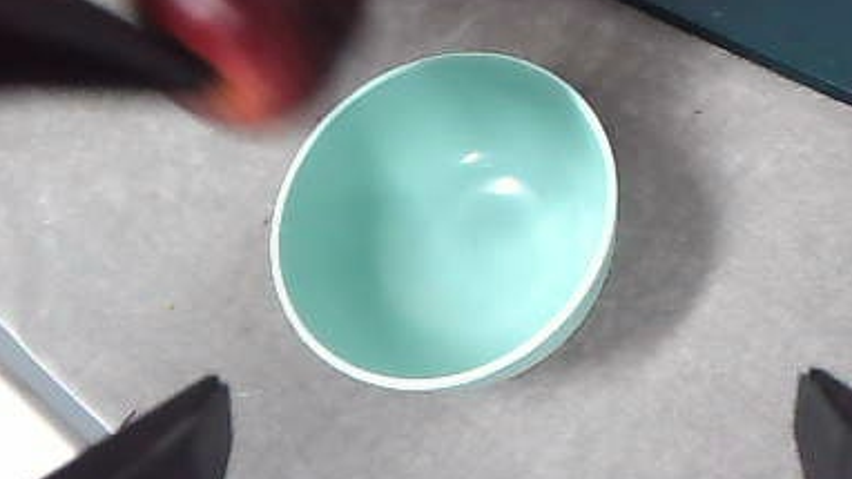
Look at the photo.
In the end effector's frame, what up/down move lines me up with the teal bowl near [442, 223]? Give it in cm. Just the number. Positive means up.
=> -9.0
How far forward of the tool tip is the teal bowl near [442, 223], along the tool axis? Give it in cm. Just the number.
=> 24.9
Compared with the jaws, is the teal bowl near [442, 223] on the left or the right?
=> left
